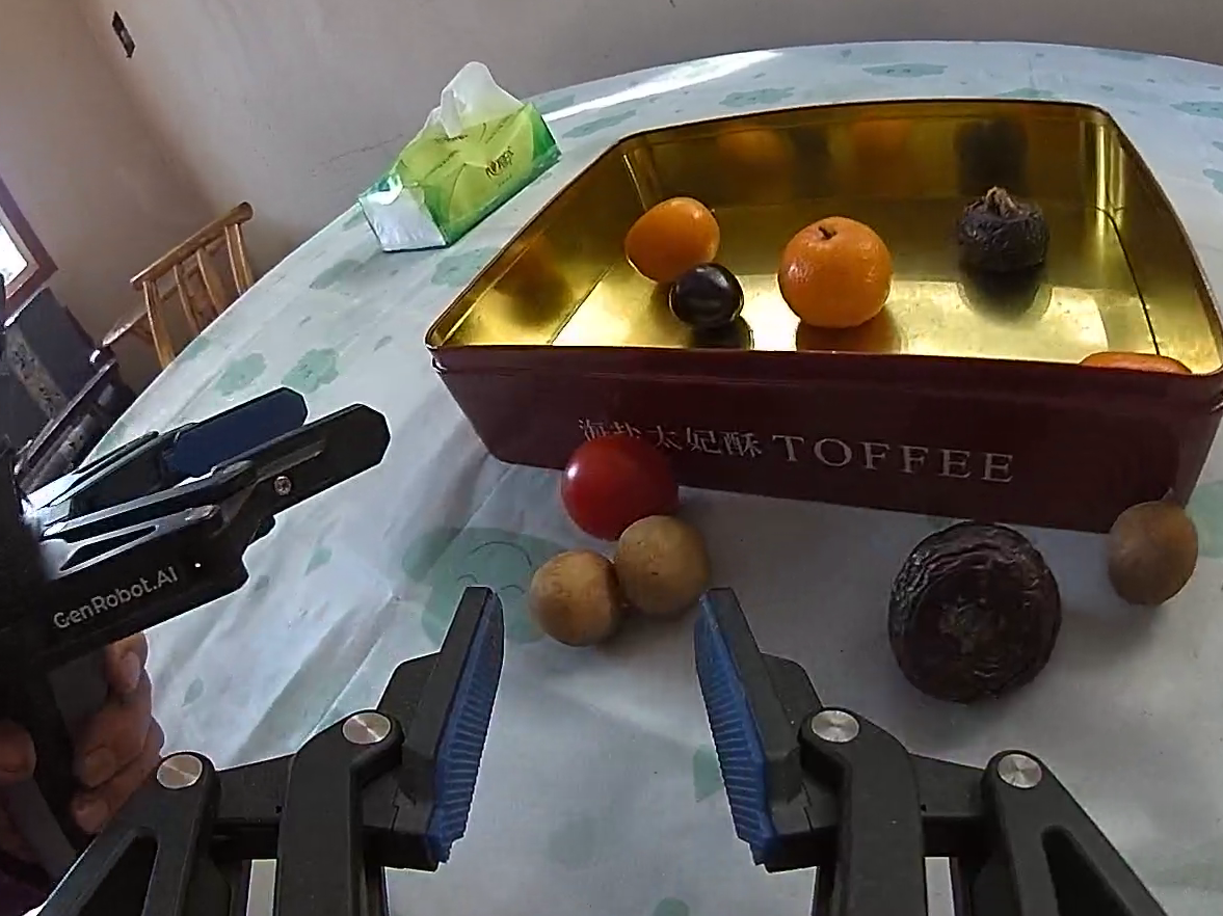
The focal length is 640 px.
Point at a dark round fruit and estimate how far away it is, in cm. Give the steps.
Pixel: (706, 296)
Opposite edges: (683, 321), (732, 272)
Apparent size = √((732 − 683)² + (321 − 272)²) = 69 px
True size ≈ 2.6 cm
Distance from the camera = focal length × true size / apparent size = 640 × 2.6 / 69 = 24.1 cm
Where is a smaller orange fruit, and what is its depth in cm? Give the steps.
Pixel: (678, 235)
Opposite edges: (629, 260), (714, 217)
Apparent size = √((714 − 629)² + (260 − 217)²) = 95 px
True size ≈ 4.0 cm
Distance from the camera = focal length × true size / apparent size = 640 × 4.0 / 95 = 26.9 cm
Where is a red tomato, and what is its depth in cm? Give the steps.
Pixel: (619, 479)
Opposite edges: (564, 506), (668, 460)
Apparent size = √((668 − 564)² + (506 − 460)²) = 114 px
True size ≈ 3.1 cm
Distance from the camera = focal length × true size / apparent size = 640 × 3.1 / 114 = 17.4 cm
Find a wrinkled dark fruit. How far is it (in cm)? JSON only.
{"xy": [977, 600], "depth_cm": 10.4}
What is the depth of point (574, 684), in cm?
15.3
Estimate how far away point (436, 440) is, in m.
0.253
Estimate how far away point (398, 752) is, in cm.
7.4
